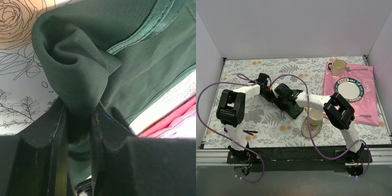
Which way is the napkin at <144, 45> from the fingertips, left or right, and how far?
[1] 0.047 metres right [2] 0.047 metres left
1
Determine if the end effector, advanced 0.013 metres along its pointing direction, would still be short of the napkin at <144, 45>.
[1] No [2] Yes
2
